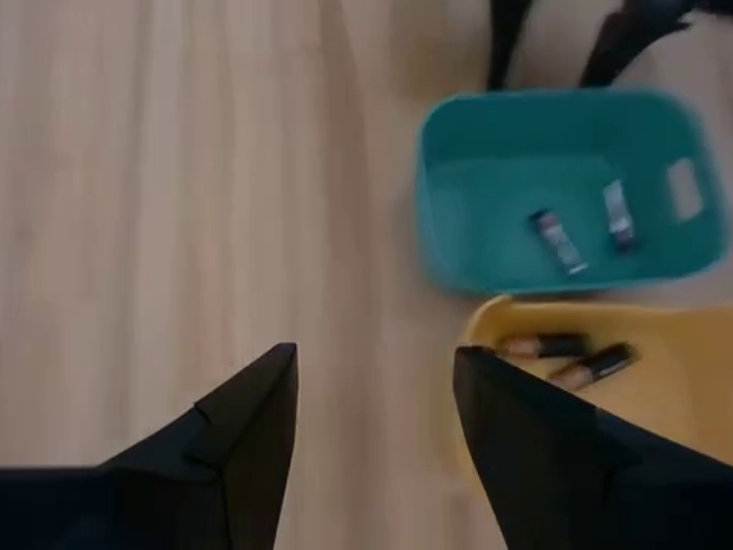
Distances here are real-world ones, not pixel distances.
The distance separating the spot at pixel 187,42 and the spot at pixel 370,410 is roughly 10.4 inches.
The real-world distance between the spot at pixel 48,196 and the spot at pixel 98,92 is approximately 3.0 inches.
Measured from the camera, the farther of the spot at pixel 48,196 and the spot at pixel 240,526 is the spot at pixel 48,196.
